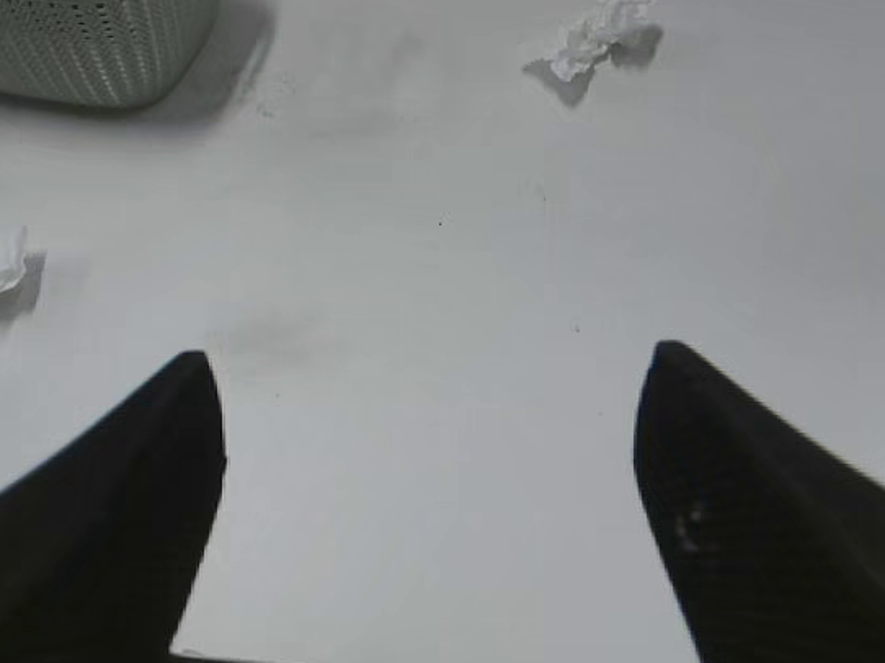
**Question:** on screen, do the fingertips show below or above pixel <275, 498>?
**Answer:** above

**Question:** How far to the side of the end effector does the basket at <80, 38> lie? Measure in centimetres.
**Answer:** left: 17.1

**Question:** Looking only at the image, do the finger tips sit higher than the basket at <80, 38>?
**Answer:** no

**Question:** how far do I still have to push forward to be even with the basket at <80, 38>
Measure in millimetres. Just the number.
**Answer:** 315

